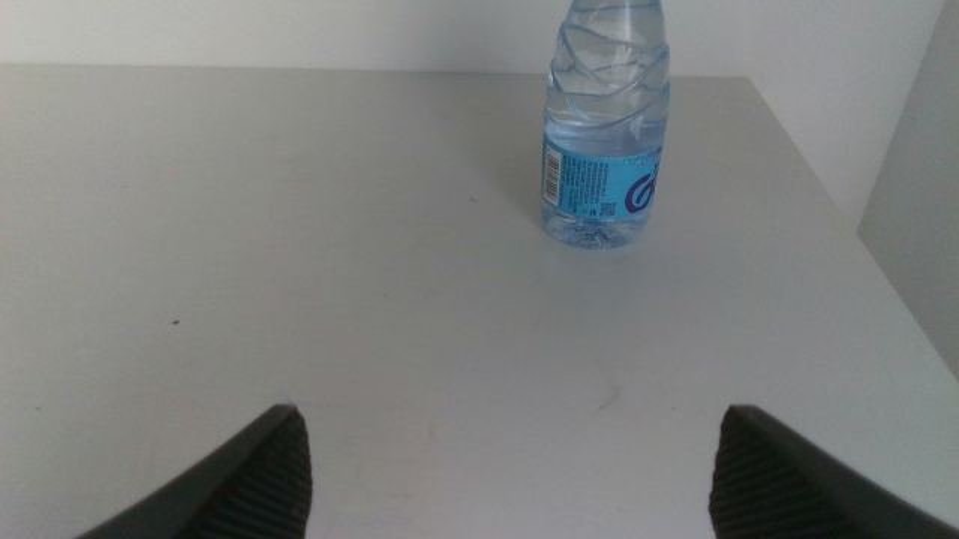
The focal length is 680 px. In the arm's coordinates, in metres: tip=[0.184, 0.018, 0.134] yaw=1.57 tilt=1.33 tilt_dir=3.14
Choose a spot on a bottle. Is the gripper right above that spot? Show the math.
Bottle: pixel (607, 90)
Going straight down, the gripper lands: below the image
Error right in the image ≈ 0.056 m
Error up in the image ≈ 0.244 m
Image right, in the arm's axes = (cos(yaw), sin(yaw)) = (cos(1.57), sin(1.57)) = (0.001, 1.000)
Image up, in the arm's axes = (-sin(yaw), cos(yaw)) = (-1.000, 0.001)
Move = error right × image right + error up × image up = 0.056 × (0.001, 1.000) + 0.244 × (-1.000, 0.001) = (-0.244, 0.056) m
Goal = tip + move = (0.184, 0.018) + (-0.244, 0.056) = (-0.060, 0.074) m
Length of the move = √((-0.244)² + 0.056²) = 0.250 m
Lined up (within 0.02 m)? 0.250 ≥ 0.02, so no
